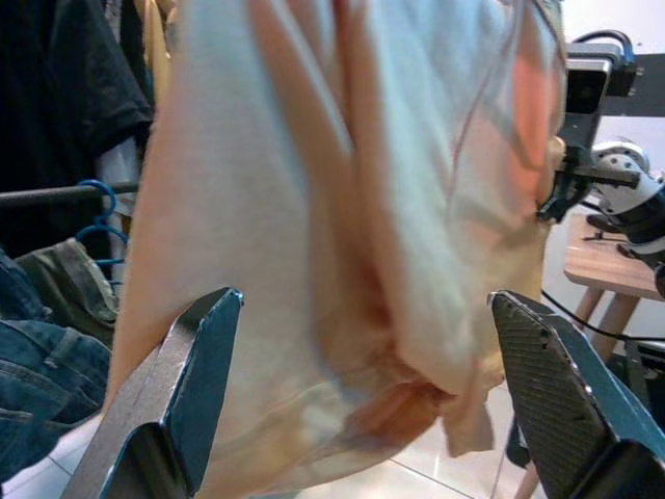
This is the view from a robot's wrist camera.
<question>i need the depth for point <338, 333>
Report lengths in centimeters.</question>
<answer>15.7 cm</answer>
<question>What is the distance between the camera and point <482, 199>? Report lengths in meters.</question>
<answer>0.224 m</answer>
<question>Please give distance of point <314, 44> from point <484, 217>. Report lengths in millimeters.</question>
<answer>151 mm</answer>
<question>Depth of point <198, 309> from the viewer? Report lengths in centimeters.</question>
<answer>8.7 cm</answer>
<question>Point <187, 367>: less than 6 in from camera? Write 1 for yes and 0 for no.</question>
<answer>1</answer>
